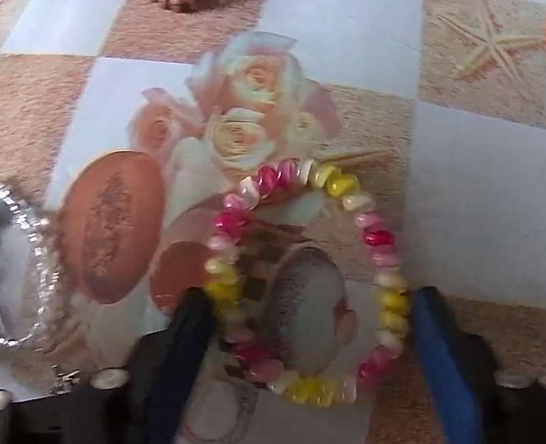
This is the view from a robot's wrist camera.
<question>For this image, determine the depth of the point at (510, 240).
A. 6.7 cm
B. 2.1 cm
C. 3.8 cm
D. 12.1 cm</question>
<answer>D</answer>
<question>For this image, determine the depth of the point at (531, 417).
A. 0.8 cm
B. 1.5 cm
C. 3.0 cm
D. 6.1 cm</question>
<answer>D</answer>
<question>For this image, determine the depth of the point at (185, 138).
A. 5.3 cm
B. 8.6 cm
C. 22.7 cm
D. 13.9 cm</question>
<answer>D</answer>
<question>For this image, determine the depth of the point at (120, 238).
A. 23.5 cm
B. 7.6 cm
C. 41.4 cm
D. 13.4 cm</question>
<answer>D</answer>
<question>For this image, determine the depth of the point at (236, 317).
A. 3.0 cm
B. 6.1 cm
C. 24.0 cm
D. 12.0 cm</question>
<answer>D</answer>
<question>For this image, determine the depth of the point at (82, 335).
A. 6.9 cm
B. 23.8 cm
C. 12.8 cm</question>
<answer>C</answer>
